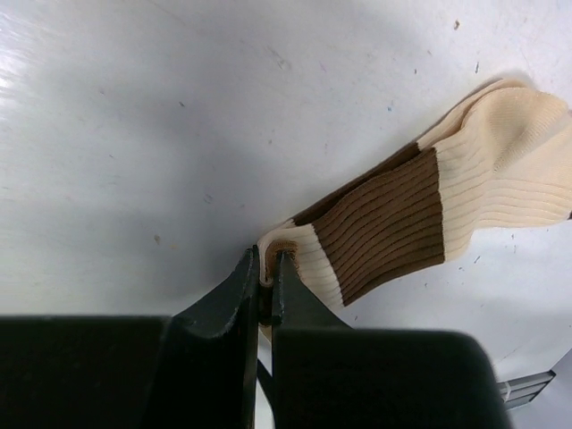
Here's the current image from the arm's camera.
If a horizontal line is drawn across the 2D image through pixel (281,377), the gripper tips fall above it.
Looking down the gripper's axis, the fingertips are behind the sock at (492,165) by 2.1 in.
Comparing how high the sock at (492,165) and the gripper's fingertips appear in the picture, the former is higher.
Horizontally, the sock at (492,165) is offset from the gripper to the right.
